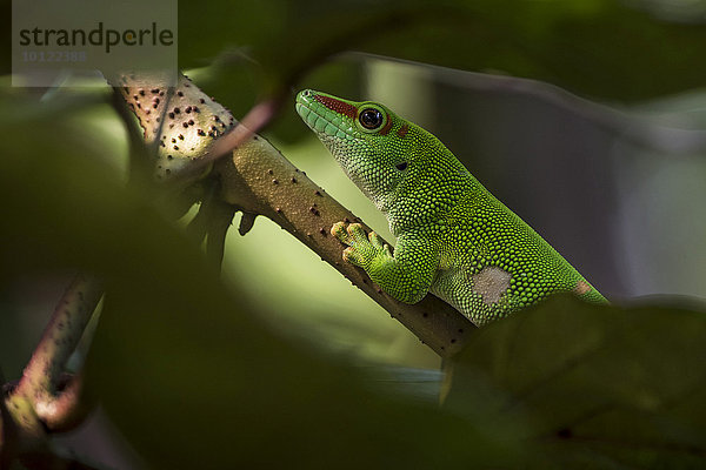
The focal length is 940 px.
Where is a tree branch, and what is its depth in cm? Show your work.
Position in the image: (266, 188)
Endpoints: (118, 79), (460, 343)
Apparent span = √((460 - 118)² + (343 - 79)²) = 432 px
Physical span ≈ 10.5 cm
Distance from the camera = focal length · physical span / apparent span = 940 · 10.5 / 432 = 22.8 cm
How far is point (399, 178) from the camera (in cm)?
29.1
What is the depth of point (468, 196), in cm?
29.1
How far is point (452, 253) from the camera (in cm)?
28.4
